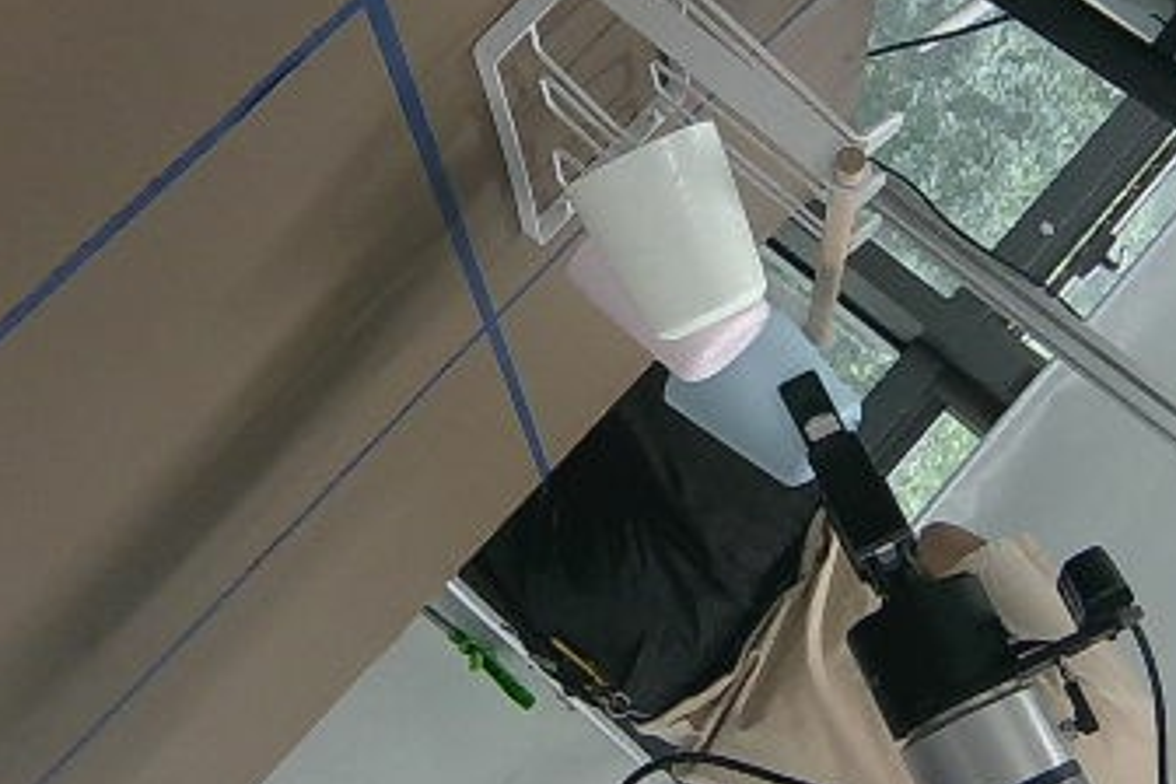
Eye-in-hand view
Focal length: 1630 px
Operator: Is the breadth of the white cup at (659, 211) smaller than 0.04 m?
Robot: No.
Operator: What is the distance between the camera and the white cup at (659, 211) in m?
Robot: 0.713
